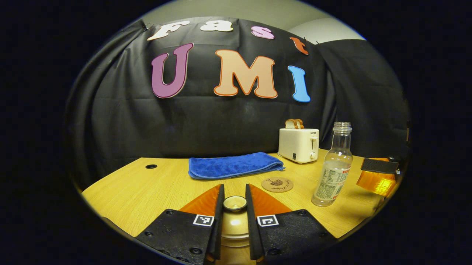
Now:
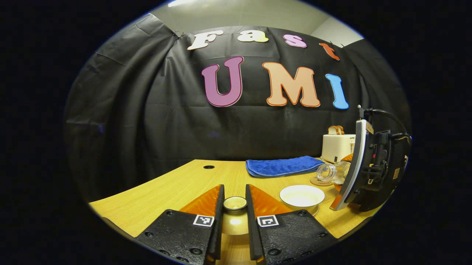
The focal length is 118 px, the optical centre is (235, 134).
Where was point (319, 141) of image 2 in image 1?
[274, 136]
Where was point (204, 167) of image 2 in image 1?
[146, 166]
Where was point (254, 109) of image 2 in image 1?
[201, 99]
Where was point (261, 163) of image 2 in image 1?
[205, 161]
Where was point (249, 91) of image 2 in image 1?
[196, 80]
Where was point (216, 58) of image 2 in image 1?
[170, 47]
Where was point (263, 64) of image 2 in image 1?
[216, 52]
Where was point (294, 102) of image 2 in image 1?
[246, 92]
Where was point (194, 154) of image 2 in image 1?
[140, 152]
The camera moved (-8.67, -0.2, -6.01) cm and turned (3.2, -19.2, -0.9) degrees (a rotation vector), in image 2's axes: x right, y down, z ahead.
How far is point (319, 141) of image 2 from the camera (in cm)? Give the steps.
Same point in image 1: (274, 136)
Lens distortion: too large to triangulate
Depth ≈ 56.1 cm
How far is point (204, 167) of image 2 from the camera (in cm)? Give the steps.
Same point in image 1: (146, 166)
Lens distortion: too large to triangulate
Depth ≈ 54.1 cm
